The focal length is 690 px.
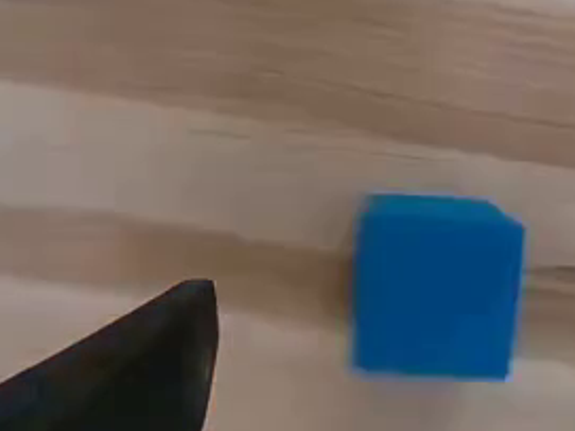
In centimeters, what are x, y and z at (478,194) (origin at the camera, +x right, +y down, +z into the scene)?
(4.3, -0.5, 15.2)

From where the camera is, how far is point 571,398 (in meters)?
0.156

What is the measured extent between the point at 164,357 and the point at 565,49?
4.33 inches

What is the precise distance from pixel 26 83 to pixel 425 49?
3.56 inches

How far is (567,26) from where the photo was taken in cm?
14.5

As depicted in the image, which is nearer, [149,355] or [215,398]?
[149,355]

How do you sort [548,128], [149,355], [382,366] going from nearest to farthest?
[149,355] → [382,366] → [548,128]

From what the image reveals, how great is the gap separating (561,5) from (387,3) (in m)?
0.038

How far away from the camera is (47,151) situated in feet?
0.538

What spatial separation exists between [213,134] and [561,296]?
0.287 feet

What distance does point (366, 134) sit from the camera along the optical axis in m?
0.154

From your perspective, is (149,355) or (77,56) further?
(77,56)

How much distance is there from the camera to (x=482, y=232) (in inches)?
4.84

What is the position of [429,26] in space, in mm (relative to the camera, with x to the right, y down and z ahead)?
(32, -42, 149)

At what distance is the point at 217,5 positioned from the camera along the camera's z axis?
0.507 ft

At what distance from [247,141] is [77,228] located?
0.146ft

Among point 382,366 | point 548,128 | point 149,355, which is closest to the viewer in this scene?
point 149,355

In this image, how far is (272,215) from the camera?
0.522 ft

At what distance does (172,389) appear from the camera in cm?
9.1

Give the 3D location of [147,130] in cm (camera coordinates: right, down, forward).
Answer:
(-3.1, -1.9, 16.0)

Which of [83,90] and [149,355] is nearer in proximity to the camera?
[149,355]

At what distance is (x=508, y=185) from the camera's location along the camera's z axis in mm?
151

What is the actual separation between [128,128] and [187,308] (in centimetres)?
7.6
